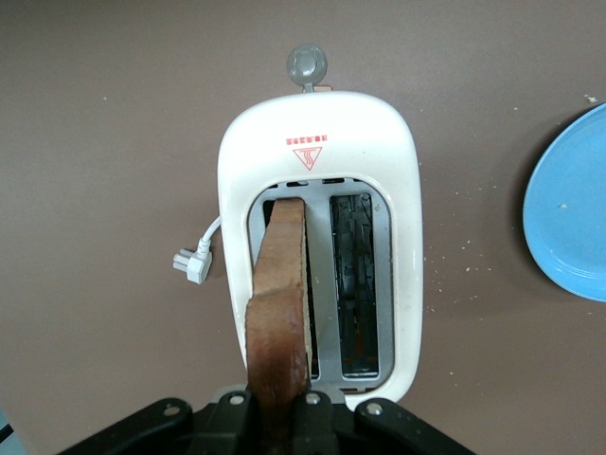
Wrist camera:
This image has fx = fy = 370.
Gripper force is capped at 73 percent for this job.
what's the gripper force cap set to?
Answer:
The gripper force is capped at 73 percent.
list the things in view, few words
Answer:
toaster, bread slice, plug, blue plate, crumbs, black gripper
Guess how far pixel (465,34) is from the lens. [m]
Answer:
~0.334 meters
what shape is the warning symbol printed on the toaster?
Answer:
It's a triangle pointing down.
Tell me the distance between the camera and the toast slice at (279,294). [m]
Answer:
~0.130 meters
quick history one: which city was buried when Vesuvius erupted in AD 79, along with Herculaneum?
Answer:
Pompeii was buried in that eruption.
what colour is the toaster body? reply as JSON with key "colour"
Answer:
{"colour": "white"}
